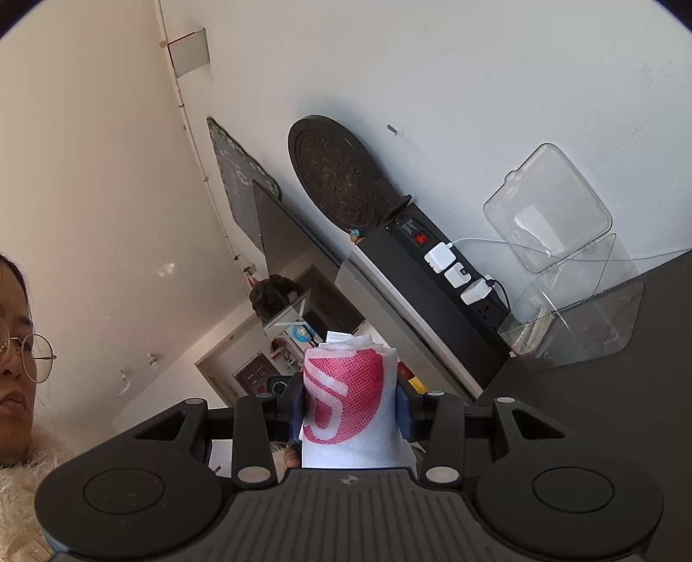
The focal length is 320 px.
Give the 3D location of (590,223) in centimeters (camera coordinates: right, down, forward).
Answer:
(42.8, -14.0, 44.3)

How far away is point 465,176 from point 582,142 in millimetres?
281

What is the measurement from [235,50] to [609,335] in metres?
1.364

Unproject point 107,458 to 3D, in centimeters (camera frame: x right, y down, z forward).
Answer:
(-5.6, 3.6, 5.2)

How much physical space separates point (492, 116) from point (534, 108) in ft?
0.297

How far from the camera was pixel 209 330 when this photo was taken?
5.637 m

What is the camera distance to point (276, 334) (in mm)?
3080

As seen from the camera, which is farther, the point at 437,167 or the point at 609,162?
the point at 437,167

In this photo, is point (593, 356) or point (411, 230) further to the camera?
point (411, 230)

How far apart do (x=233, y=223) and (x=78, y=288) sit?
1764mm

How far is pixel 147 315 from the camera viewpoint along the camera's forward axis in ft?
12.019

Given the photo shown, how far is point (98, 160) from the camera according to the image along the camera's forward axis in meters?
1.538

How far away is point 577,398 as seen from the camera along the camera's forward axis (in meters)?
0.352

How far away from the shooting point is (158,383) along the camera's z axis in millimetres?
5343

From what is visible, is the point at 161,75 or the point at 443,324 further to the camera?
the point at 161,75

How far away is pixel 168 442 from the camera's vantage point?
0.066 metres

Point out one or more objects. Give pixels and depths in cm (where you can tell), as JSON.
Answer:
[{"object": "folded shopping bag", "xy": [346, 402], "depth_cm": 11.4}, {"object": "power strip", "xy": [431, 278], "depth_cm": 75.1}, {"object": "clear plastic box", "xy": [576, 311]}]

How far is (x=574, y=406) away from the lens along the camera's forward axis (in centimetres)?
34.5
